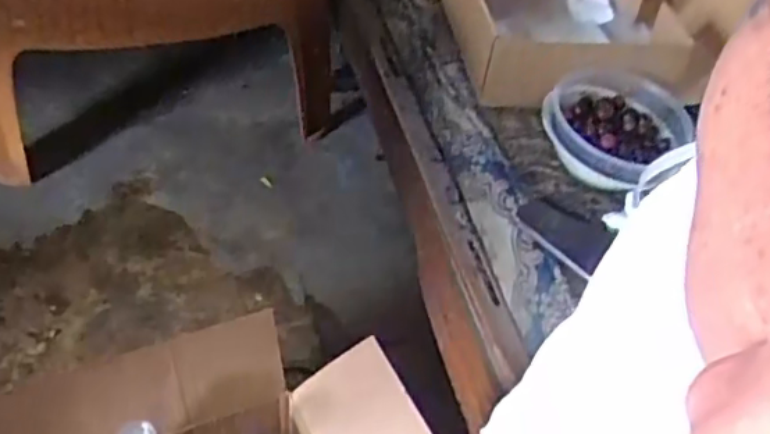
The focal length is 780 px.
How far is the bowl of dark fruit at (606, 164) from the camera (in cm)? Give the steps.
Edges: (544, 129), (694, 129)
True size ≈ 17.9 cm
Apparent size = 694 − 544 = 150 px
Distance from the camera = focal length × true size ÷ apparent size = 780 × 17.9 ÷ 150 = 93.1 cm
